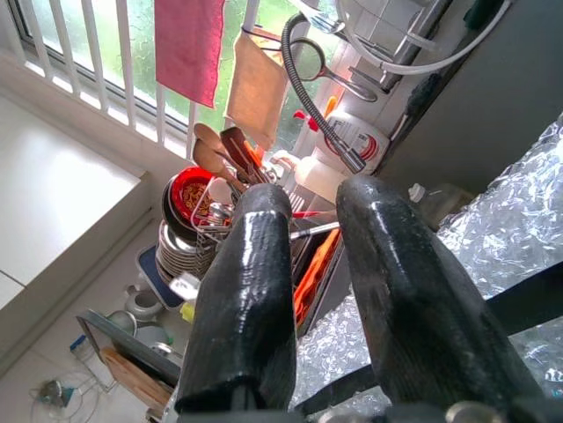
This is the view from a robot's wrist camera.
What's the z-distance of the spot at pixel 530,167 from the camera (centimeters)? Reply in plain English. The spot at pixel 530,167 appears at a camera distance of 11.1 cm.
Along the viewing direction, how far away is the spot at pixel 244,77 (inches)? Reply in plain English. The spot at pixel 244,77 has a depth from the camera of 29.7 in.
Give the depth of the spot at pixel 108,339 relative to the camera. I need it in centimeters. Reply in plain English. The spot at pixel 108,339 sits 70.8 cm from the camera.
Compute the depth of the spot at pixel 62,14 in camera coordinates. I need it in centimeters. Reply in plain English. The spot at pixel 62,14 has a depth from the camera of 93.7 cm.
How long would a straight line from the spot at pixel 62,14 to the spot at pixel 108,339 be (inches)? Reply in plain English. The real-world distance between the spot at pixel 62,14 and the spot at pixel 108,339 is approximately 33.1 in.
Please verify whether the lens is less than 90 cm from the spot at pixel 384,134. Yes
